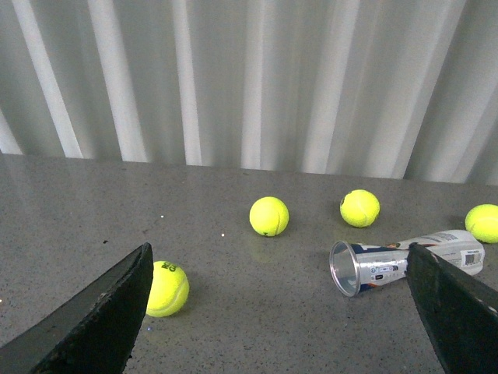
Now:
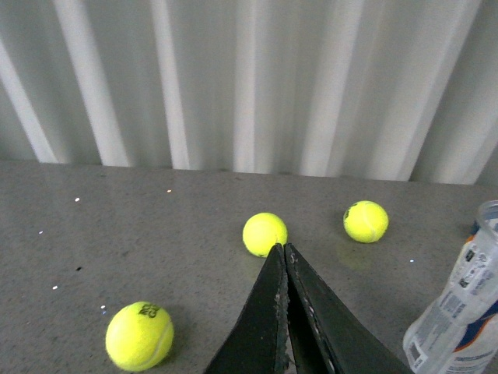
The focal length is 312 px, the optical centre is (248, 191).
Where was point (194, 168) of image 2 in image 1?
[205, 164]
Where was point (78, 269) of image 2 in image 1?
[105, 242]
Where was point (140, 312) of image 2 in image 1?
[162, 266]
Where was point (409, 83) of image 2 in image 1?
[399, 88]
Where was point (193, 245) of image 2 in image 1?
[205, 225]
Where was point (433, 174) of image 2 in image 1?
[424, 173]
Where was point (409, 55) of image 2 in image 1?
[398, 64]
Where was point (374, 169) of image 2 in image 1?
[370, 168]
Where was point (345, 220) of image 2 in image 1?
[341, 206]
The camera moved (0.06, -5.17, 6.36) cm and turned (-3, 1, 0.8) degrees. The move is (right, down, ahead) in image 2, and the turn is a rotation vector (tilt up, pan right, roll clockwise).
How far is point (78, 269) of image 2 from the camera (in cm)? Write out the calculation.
Match in image 1: (105, 242)
Lens distortion: small
Without the rotation = (105, 242) rotated by (3, -1, -0.8) degrees = (100, 228)
Parallax in y = 228 - 269 = -41 px
Pixels from centre = 228 - 191 = 37 px
Depth = (focal length * move down - pixels from centre * move ahead) / parallax = (312 * (-5.17) - 37 * 6.36) / (-41) = (-1613.04 - 235.32) / (-41) = -1848.36 / (-41) = 45.1 cm
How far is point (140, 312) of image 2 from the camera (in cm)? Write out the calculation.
Match in image 1: (162, 266)
Lens distortion: small
Without the rotation = (162, 266) rotated by (3, -1, -0.8) degrees = (158, 250)
Parallax in y = 250 - 312 = -62 px
Pixels from centre = 250 - 191 = 59 px
Depth = (focal length * move down - pixels from centre * move ahead) / parallax = (312 * (-5.17) - 59 * 6.36) / (-62) = (-1613.04 - 375.24) / (-62) = -1988.28 / (-62) = 32.1 cm
